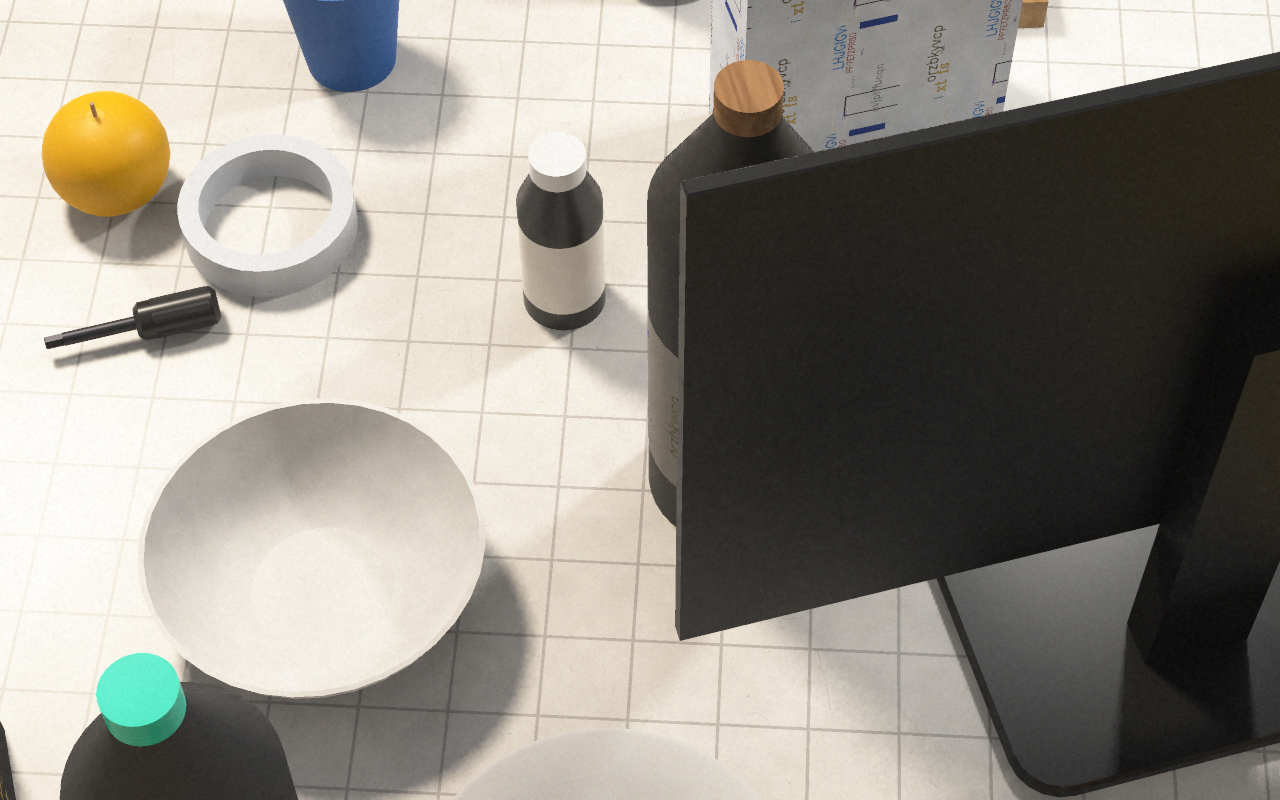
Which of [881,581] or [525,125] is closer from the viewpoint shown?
[881,581]

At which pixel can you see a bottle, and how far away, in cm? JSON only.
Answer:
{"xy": [561, 235], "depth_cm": 127.9}

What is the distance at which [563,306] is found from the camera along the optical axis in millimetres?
1331

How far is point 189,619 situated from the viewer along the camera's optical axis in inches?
47.98

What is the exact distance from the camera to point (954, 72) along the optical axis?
1.37 m

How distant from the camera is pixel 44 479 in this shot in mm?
1296

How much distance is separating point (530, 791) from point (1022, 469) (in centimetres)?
29.3

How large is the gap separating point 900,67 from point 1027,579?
0.30m

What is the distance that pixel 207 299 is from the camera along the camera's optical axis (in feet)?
4.38

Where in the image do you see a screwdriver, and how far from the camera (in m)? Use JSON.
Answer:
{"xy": [153, 318], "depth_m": 1.329}

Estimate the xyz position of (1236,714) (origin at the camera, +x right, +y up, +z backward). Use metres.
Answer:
(0.296, -0.156, -1.203)

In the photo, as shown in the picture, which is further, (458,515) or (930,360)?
(458,515)

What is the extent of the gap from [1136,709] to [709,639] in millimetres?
216

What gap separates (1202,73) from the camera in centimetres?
88.2

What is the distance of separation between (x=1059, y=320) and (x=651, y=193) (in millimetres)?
212

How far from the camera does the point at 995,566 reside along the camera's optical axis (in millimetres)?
1251

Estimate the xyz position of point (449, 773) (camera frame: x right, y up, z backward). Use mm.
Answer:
(-94, -185, -1198)

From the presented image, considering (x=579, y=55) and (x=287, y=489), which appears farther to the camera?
(x=579, y=55)

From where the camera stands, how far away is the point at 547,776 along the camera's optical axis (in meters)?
1.18
